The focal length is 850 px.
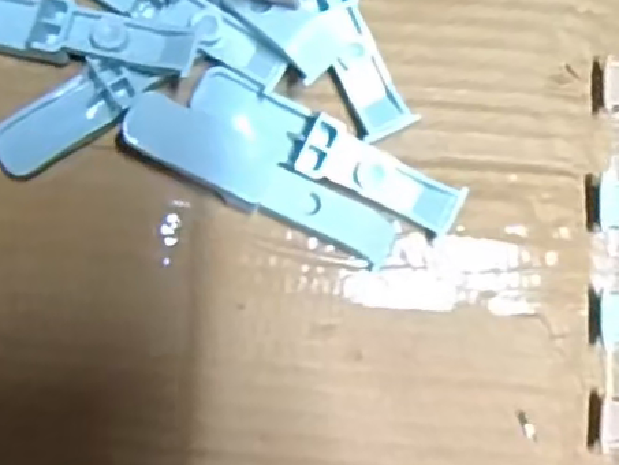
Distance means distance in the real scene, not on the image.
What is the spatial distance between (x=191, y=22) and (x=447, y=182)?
106 mm

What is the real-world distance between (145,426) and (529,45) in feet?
0.637

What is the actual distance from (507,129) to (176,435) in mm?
161

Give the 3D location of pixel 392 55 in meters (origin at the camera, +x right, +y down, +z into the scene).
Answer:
(0.030, -0.064, 0.311)

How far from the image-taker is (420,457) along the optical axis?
0.304 metres

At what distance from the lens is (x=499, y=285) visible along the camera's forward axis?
308 mm

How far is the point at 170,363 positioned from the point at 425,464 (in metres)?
0.096

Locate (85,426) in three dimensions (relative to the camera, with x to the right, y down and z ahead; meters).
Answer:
(-0.081, 0.070, 0.304)

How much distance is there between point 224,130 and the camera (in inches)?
11.63

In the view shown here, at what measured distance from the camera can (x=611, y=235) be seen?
306 mm

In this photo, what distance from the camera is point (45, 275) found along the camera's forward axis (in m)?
0.300

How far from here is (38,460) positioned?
303mm

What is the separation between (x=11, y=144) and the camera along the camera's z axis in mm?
290

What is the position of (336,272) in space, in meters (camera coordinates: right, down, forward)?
(0.009, 0.014, 0.302)

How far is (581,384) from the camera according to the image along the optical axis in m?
0.310

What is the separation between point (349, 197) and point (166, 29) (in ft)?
0.283

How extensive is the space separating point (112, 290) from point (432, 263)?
0.113 meters

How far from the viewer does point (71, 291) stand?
30.0 centimetres
